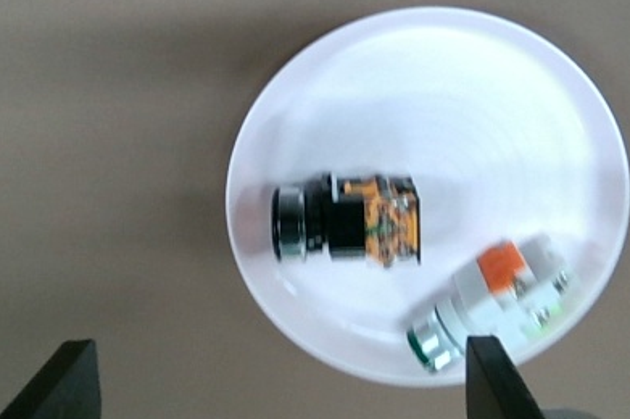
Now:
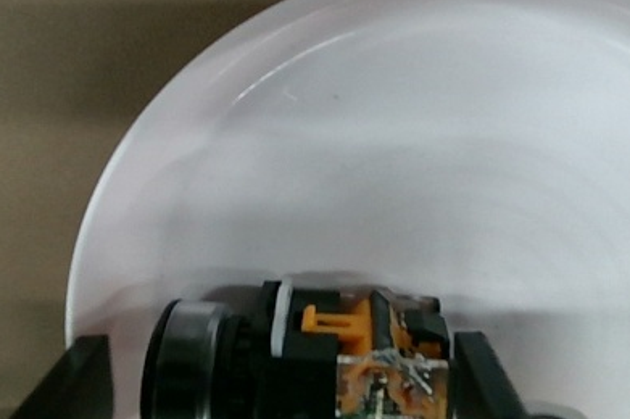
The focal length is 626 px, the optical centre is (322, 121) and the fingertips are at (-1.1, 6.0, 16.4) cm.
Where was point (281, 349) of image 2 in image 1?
[337, 198]
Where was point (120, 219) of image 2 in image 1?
[247, 149]
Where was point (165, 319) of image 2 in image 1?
[276, 197]
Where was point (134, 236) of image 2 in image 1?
[254, 156]
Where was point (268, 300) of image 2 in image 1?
[327, 179]
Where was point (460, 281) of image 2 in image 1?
[421, 165]
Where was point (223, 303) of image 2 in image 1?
[303, 187]
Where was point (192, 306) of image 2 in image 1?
[288, 189]
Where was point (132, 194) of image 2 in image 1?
[252, 135]
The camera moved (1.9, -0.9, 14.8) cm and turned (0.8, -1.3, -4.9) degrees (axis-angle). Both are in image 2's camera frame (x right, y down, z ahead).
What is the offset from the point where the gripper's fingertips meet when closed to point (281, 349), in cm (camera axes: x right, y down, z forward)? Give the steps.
Same point in image 1: (337, 198)
Lens distortion: small
Corrected for the turn = (337, 198) rotated by (-0.8, 1.3, 4.9) degrees = (344, 209)
Parallax in y = 209 - 349 = -140 px
Pixels from centre = 209 - 121 = 88 px
Depth = (focal length * move down - pixels from centre * move ahead) / parallax = (626 * (-0.9) - 88 * 14.8) / (-140) = (-563.4 - 1302.4) / (-140) = -1865.8 / (-140) = 13.3 cm
Right of the camera = (x - centre x) * depth / focal length = (281 - 322) * 13.3 / 626 = -0.9 cm
Down from the camera = (y - centre y) * depth / focal length = (349 - 121) * 13.3 / 626 = 4.8 cm
Offset = (right, down, depth) - fingertips = (-0.9, 4.8, 13.3) - (-1.1, 6.0, 16.4) = (0.2, -1.2, -3.1) cm
Would closing now pinch that exact spot? maybe
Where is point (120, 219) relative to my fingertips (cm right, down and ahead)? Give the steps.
Same point in image 1: (247, 149)
Lens distortion: small
Corrected for the turn = (247, 149) rotated by (-0.8, 1.3, 4.9) degrees = (259, 152)
Parallax in x = 259 - 120 = 139 px
Pixels from centre = 259 - 322 = -63 px
Depth = (focal length * move right - pixels from centre * move ahead) / parallax = (626 * 1.9 - (-63) * 14.8) / 139 = (1189.4 - (-932.4)) / 139 = 2121.8 / 139 = 15.3 cm
Right of the camera = (x - centre x) * depth / focal length = (120 - 322) * 15.3 / 626 = -4.9 cm
Down from the camera = (y - centre y) * depth / focal length = (219 - 121) * 15.3 / 626 = 2.4 cm
Offset = (right, down, depth) - fingertips = (-4.9, 2.4, 15.3) - (-1.1, 6.0, 16.4) = (-3.8, -3.6, -1.1) cm
Would closing now pinch that exact spot? no
